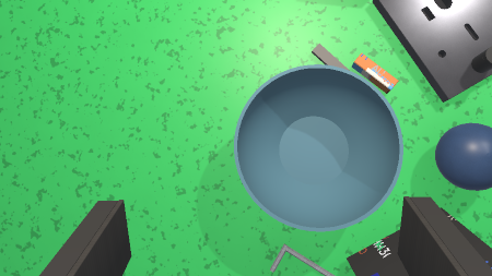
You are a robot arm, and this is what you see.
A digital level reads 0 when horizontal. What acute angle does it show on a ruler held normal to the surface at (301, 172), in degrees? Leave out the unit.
90
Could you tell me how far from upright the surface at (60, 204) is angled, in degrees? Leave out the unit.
90
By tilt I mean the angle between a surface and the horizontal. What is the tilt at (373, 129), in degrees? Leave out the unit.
60
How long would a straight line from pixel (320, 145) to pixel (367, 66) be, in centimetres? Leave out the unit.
10.1
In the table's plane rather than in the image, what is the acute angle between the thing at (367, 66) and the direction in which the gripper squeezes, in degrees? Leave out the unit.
42
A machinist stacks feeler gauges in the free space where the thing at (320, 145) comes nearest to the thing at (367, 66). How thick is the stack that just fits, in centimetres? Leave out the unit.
4.0
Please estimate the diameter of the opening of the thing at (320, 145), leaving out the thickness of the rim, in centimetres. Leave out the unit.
14.7
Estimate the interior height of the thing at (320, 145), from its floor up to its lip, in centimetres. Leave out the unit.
7.2
